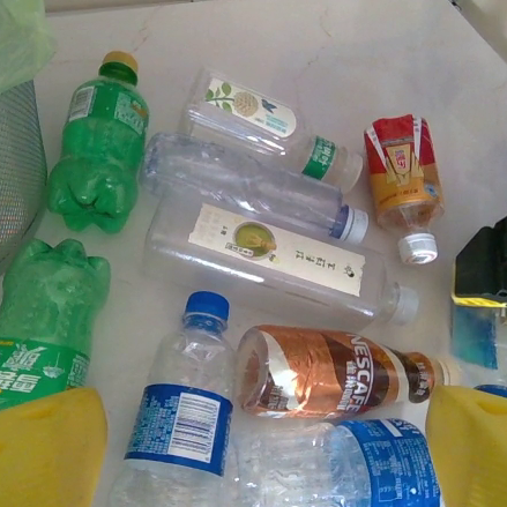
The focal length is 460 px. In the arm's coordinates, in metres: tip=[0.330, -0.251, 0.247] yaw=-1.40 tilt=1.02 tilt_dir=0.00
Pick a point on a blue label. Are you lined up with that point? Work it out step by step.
Blue label: at (181, 427)
Going straight down, the gripper lands at: (178, 475)
Error right in the image ≈ 0.001 m
Error up in the image ≈ 0.023 m
Image right, in the arm's axes = (cos(yaw), sin(yaw)) = (cos(-1.40), sin(-1.40)) = (0.170, -0.985)
Image up, in the arm's axes = (-sin(yaw), cos(yaw)) = (0.985, 0.170)
Move = error right × image right + error up × image up = 0.001 × (0.170, -0.985) + 0.023 × (0.985, 0.170) = (0.023, 0.003) m
Goal = tip + move = (0.330, -0.251) + (0.023, 0.003) = (0.353, -0.248) m
Length of the move = √(0.023² + 0.003²) = 0.023 m
Lined up (within 0.02 m)? 0.023 ≥ 0.02, so no
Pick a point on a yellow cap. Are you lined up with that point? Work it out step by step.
Yellow cap: at (120, 57)
Going straight down, the gripper lands at: (178, 475)
Error right in the image ≈ -0.075 m
Error up in the image ≈ 0.311 m
Image right, in the arm's axes = (cos(yaw), sin(yaw)) = (cos(-1.40), sin(-1.40)) = (0.170, -0.985)
Image up, in the arm's axes = (-sin(yaw), cos(yaw)) = (0.985, 0.170)
Move = error right × image right + error up × image up = -0.075 × (0.170, -0.985) + 0.311 × (0.985, 0.170) = (0.294, 0.127) m
Goal = tip + move = (0.330, -0.251) + (0.294, 0.127) = (0.624, -0.124) m
Length of the move = √(0.294² + 0.127²) = 0.320 m
Lined up (within 0.02 m)? 0.320 ≥ 0.02, so no
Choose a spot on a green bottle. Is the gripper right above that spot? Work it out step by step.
Green bottle: at (91, 189)
Going straight down, the gripper lands at: (178, 475)
Error right in the image ≈ -0.073 m
Error up in the image ≈ 0.171 m
Image right, in the arm's axes = (cos(yaw), sin(yaw)) = (cos(-1.40), sin(-1.40)) = (0.170, -0.985)
Image up, in the arm's axes = (-sin(yaw), cos(yaw)) = (0.985, 0.170)
Move = error right × image right + error up × image up = -0.073 × (0.170, -0.985) + 0.171 × (0.985, 0.170) = (0.156, 0.101) m
Goal = tip + move = (0.330, -0.251) + (0.156, 0.101) = (0.486, -0.150) m
Length of the move = √(0.156² + 0.101²) = 0.186 m
Lined up (within 0.02 m)? 0.186 ≥ 0.02, so no
